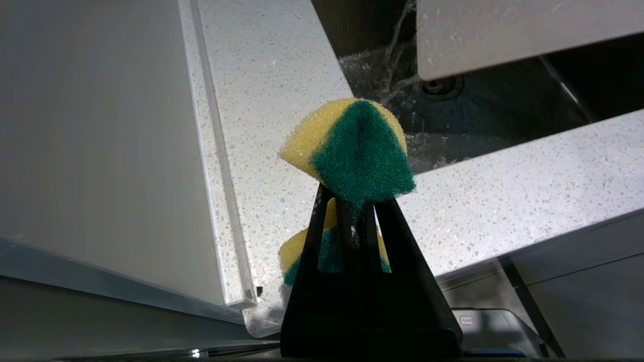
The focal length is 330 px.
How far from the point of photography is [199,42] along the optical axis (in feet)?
1.390

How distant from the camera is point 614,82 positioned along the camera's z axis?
0.579 m

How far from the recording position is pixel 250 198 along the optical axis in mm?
324

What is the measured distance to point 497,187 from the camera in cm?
32.0

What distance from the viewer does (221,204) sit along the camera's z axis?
314mm

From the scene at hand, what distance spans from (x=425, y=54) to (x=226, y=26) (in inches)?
10.80

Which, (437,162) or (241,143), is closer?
(241,143)

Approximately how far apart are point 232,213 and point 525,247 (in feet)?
0.894

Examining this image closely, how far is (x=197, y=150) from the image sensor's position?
1.096 feet

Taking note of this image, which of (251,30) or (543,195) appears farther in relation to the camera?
(251,30)

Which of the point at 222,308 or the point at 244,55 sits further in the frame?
the point at 244,55

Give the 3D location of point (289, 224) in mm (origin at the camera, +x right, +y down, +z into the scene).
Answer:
(-32, 37, 310)

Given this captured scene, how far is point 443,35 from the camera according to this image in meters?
0.424

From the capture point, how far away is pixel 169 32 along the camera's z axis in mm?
378

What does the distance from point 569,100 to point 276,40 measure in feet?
1.974

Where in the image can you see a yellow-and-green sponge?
(352, 150)

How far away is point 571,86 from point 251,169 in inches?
26.86

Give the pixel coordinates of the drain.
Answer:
(443, 85)

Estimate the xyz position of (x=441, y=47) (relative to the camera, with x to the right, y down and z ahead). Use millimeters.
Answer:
(156, -181, 427)
